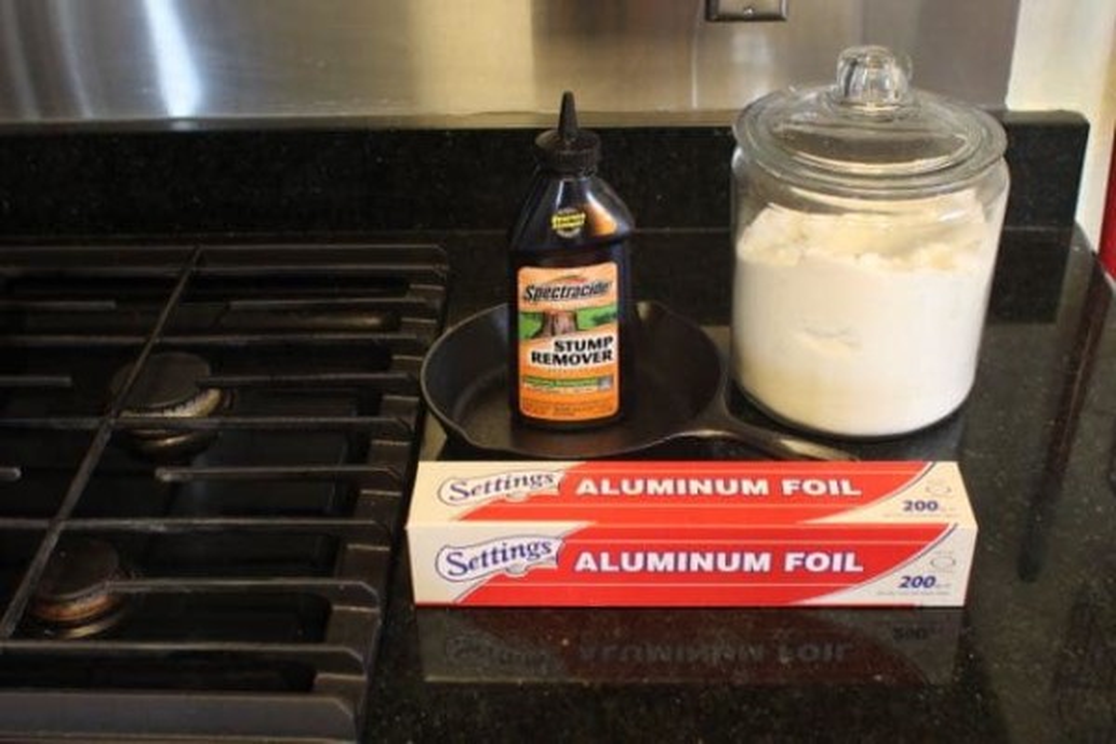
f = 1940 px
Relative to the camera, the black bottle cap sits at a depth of 3.9 ft.
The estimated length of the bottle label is 0.3 ft.
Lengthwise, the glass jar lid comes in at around 0.6 ft.
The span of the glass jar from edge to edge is 0.5 ft.
